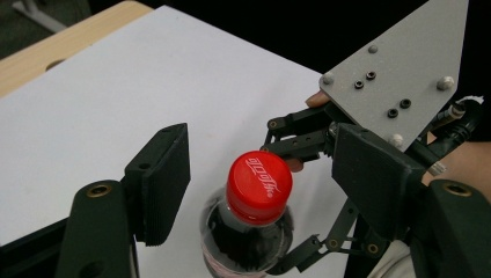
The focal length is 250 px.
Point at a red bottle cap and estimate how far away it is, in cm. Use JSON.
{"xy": [259, 175], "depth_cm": 13.2}
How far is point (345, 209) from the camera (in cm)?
17.5
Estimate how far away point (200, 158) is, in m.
0.335
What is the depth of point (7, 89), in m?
0.349
